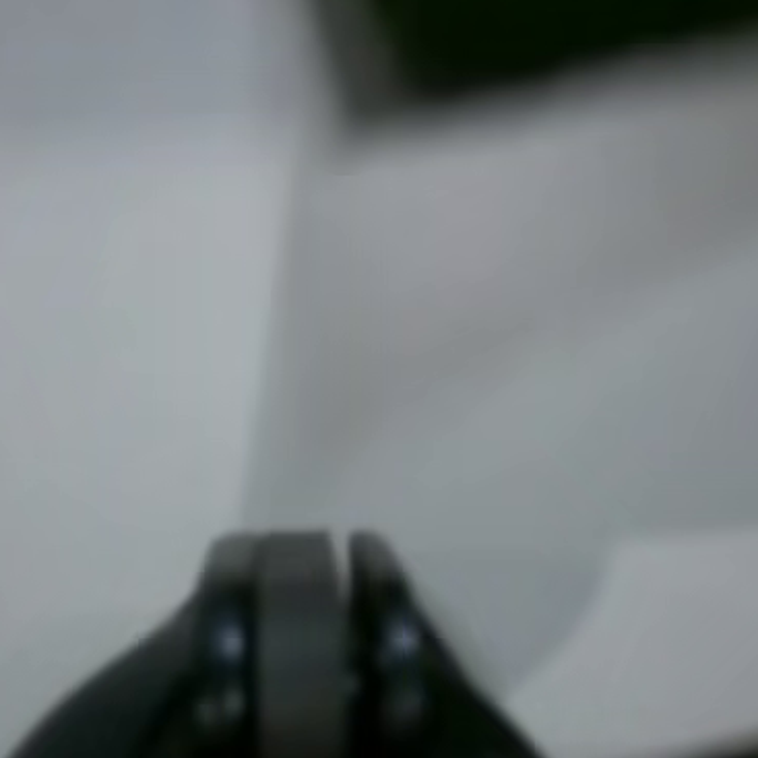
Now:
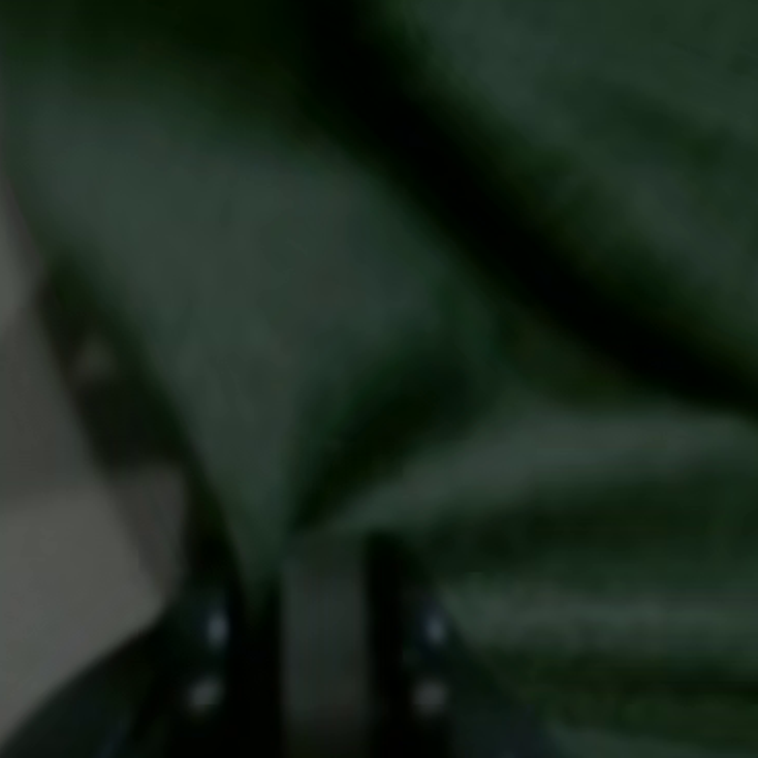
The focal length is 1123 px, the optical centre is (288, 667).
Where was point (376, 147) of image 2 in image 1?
out of view
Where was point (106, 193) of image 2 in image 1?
out of view
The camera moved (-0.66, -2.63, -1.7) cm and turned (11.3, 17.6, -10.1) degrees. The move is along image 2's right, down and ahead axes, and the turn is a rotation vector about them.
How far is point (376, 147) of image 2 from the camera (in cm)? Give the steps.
In image 1: out of view, so can't triangulate
Depth ≈ 14.3 cm
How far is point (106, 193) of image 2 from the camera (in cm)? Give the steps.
In image 1: out of view, so can't triangulate
Depth ≈ 12.9 cm
